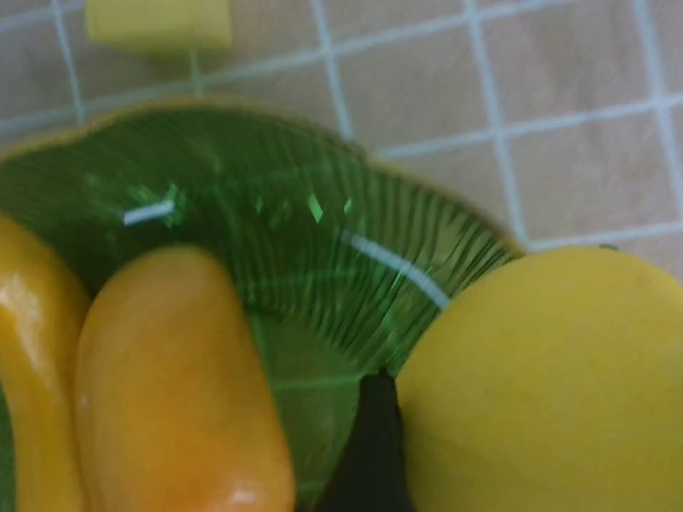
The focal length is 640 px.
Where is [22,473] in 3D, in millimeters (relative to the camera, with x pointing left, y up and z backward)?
(104, -71, -206)

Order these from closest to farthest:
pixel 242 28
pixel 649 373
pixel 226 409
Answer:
pixel 649 373
pixel 226 409
pixel 242 28

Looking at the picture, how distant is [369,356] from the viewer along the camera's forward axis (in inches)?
8.88

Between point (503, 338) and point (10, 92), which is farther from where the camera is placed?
point (10, 92)

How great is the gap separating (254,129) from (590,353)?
0.13 metres

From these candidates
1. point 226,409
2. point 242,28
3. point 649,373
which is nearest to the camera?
point 649,373

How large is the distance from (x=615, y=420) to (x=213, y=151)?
0.15m

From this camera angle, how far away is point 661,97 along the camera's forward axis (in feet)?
0.66

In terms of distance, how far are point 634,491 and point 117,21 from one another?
19.5 cm

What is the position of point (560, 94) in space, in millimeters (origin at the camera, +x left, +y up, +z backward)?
(-69, 51, -208)

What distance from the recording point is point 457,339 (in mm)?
112

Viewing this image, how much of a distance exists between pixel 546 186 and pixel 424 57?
0.06m

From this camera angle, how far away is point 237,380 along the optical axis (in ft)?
0.61

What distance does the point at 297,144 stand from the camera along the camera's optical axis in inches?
7.89

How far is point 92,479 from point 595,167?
0.18 metres

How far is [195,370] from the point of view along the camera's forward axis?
0.595ft

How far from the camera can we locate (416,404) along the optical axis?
0.371 ft

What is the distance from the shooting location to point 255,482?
6.97 inches

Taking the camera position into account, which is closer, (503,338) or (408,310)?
(503,338)

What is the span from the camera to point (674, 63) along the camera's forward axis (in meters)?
0.20

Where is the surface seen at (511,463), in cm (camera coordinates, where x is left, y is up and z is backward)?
(-2.6, -3.2, -9.9)

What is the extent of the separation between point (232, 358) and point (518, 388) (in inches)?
4.20

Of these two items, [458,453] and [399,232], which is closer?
[458,453]
